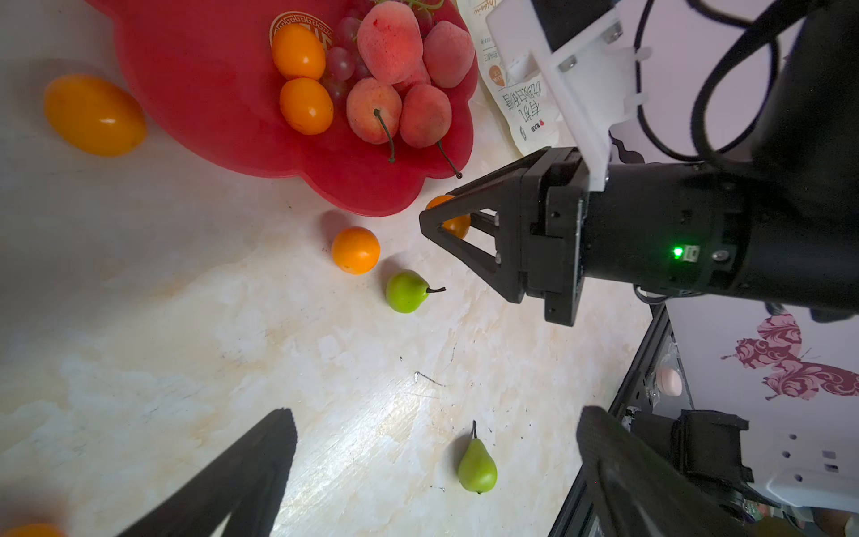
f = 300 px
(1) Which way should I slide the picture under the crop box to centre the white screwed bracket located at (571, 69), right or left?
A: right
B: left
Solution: B
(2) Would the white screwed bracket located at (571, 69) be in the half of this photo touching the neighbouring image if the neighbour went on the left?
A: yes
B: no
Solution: B
